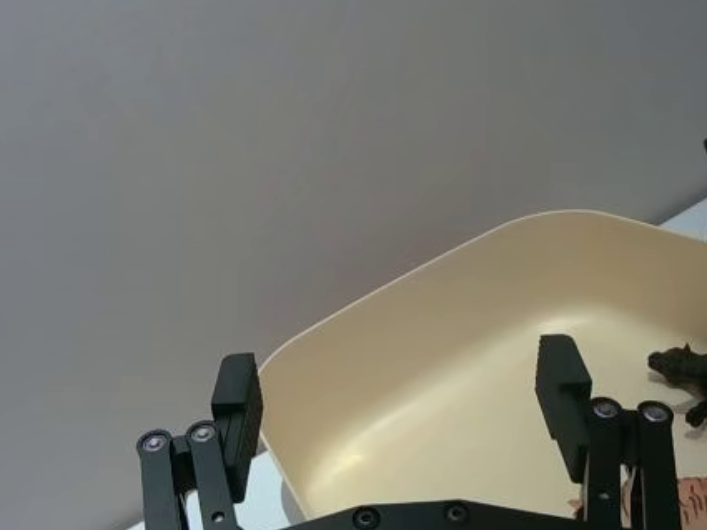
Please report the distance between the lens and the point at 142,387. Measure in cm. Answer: 37.2 centimeters
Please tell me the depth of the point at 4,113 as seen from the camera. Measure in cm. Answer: 30.0 centimeters
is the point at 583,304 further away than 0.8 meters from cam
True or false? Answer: false
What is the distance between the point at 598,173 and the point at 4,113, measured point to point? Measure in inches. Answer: 15.5 inches
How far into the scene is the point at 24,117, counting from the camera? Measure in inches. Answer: 12.0 inches
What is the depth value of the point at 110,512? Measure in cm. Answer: 38.4 centimeters
